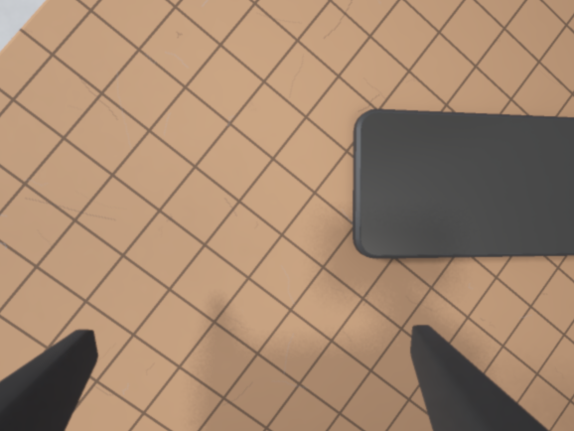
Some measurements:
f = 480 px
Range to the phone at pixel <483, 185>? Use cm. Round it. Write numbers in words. twenty-three centimetres
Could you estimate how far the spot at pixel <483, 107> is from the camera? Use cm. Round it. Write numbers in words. twenty-four centimetres
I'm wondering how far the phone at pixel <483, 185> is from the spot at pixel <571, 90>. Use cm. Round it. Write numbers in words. seven centimetres
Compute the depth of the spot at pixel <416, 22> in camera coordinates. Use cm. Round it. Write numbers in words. twenty-three centimetres
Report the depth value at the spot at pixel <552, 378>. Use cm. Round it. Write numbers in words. twenty-five centimetres
